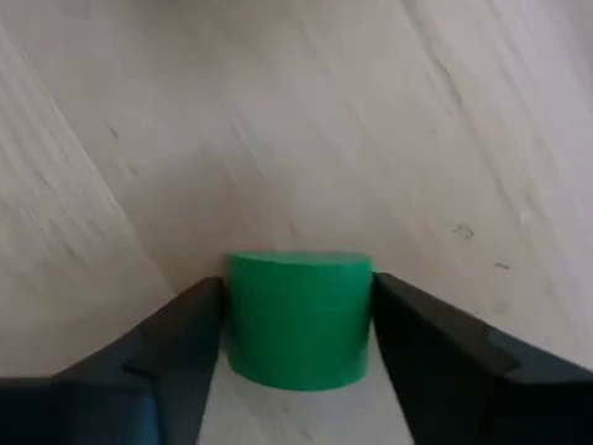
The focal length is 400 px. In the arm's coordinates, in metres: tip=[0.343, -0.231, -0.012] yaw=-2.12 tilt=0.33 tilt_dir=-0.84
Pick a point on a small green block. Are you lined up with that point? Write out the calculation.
Small green block: pixel (297, 314)
Going straight down, the gripper lands at: (296, 293)
Error right in the picture ≈ -0.005 m
Error up in the picture ≈ 0.000 m
Picture right, in the arm's axes = (cos(yaw), sin(yaw)) = (cos(-2.12), sin(-2.12)) = (-0.522, -0.853)
Picture up, in the arm's axes = (-sin(yaw), cos(yaw)) = (0.853, -0.522)
Move = error right × picture right + error up × picture up = -0.005 × (-0.522, -0.853) + 0.000 × (0.853, -0.522) = (0.003, 0.004) m
New position = tip + move = (0.343, -0.231) + (0.003, 0.004) = (0.346, -0.227) m
Length of the move = √(0.003² + 0.004²) = 0.005 m
Lined up (within 0.02 m)? 0.005 < 0.02, so yes
